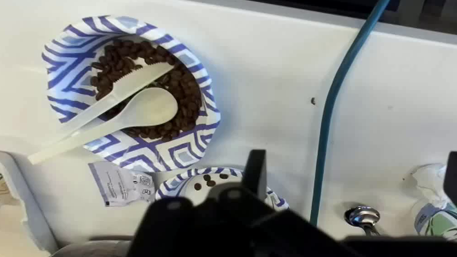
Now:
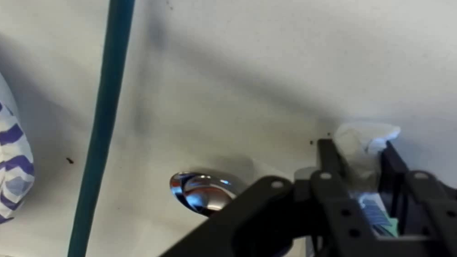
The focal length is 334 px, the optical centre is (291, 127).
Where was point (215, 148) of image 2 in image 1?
[357, 196]
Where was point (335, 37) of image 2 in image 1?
[402, 138]
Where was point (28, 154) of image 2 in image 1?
hidden
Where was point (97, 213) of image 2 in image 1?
hidden
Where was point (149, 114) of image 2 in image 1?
[325, 189]
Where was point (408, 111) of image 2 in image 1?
[446, 157]
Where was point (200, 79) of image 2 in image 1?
[346, 169]
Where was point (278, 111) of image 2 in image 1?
[384, 173]
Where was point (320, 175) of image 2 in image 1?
on the gripper
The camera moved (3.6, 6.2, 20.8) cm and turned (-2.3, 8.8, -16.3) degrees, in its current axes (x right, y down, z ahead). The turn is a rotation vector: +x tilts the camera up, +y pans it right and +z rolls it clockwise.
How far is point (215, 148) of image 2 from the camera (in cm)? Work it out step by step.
Same point in image 1: (357, 196)
Lens distortion: small
With the camera's turn undone = (357, 196) rotated by (2.3, -8.8, 16.3) degrees = (286, 190)
Disparity in x = 286 - 215 = 71 px
Pixels from centre = 286 - 291 = -5 px
Depth = (focal length × move right - pixels from centre × move ahead) / disparity = (334 × 3.6 - (-5) × 20.8) / 71 = (1202.4 - (-104)) / 71 = 1306.4 / 71 = 18.4 cm
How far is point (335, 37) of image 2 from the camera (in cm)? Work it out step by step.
Same point in image 1: (402, 138)
Lens distortion: small
With the camera's turn undone = (402, 138) rotated by (2.3, -8.8, 16.3) degrees = (343, 147)
Disparity in y = 147 - 37 = 110 px
Pixels from centre = 147 - 127 = 20 px
Depth = (focal length × move down - pixels from centre × move ahead) / disparity = (334 × 6.2 - 20 × 20.8) / 110 = (2070.8 - 416) / 110 = 1654.8 / 110 = 15.0 cm
